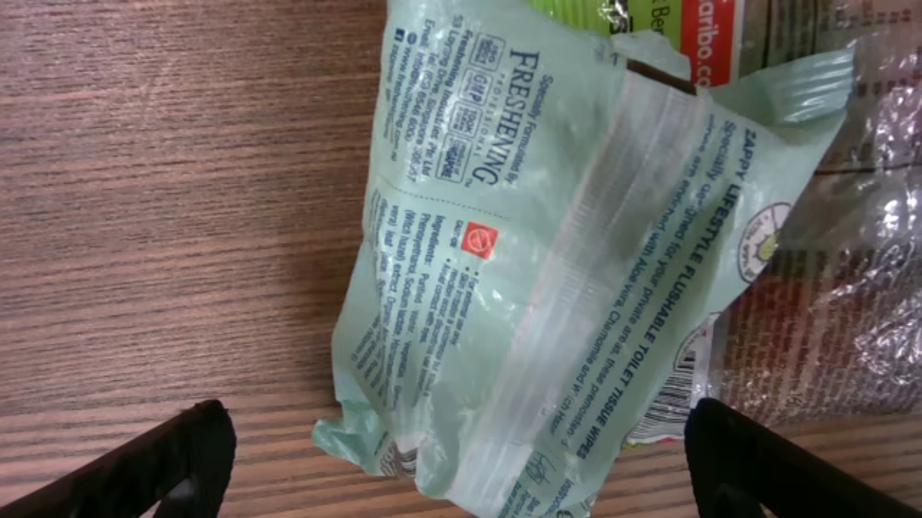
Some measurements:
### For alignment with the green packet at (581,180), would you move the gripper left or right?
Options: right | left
right

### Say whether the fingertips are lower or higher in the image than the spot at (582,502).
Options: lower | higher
higher

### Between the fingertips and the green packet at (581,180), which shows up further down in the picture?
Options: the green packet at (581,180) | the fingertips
the fingertips

